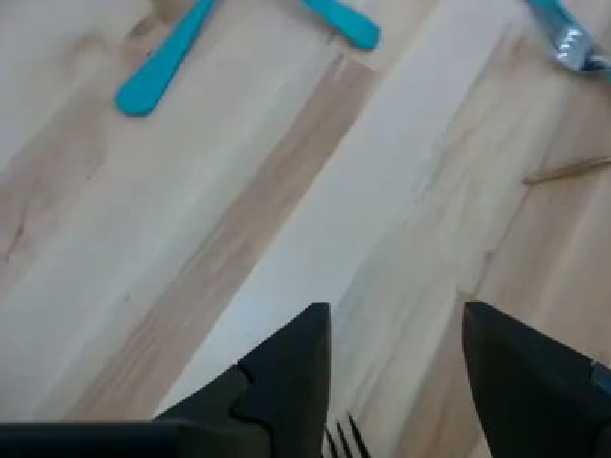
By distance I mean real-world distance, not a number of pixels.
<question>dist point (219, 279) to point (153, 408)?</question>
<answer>Roughly 2.5 in.</answer>
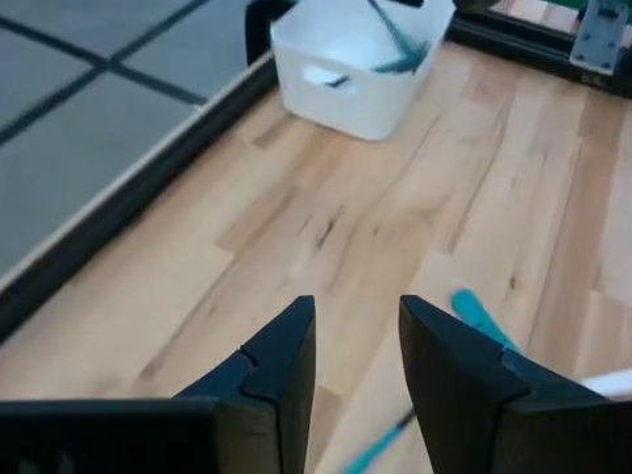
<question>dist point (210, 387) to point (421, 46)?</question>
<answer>Roughly 20.6 in.</answer>
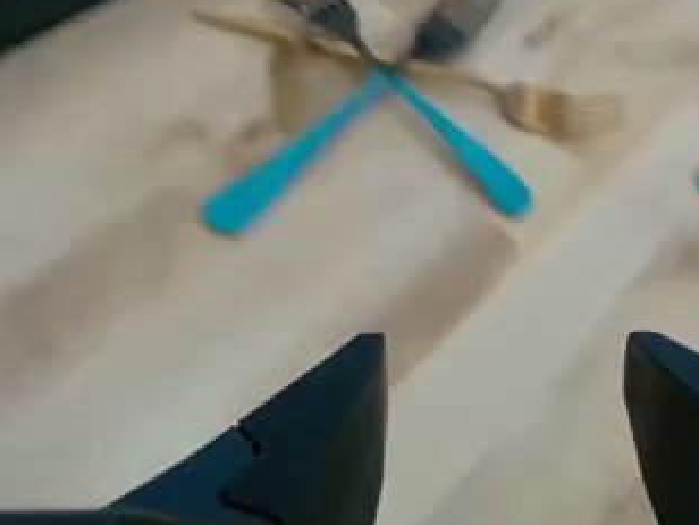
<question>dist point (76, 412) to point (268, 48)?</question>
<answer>Roughly 7.4 in.</answer>
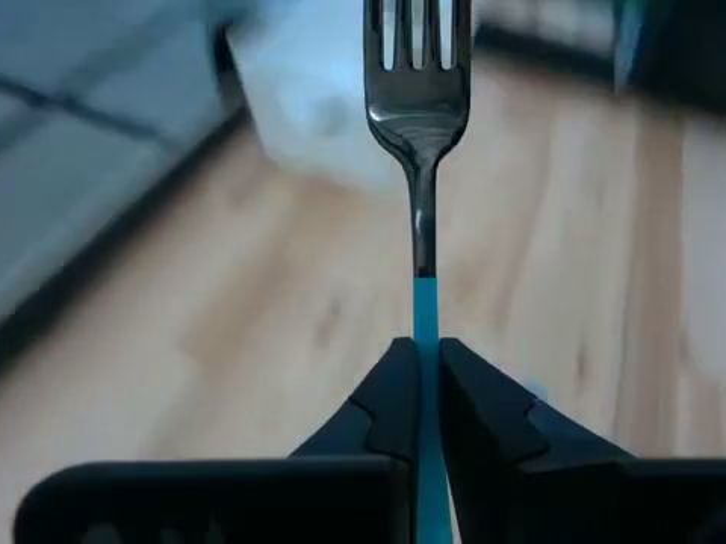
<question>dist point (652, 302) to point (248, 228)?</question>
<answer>Roughly 11.1 in.</answer>
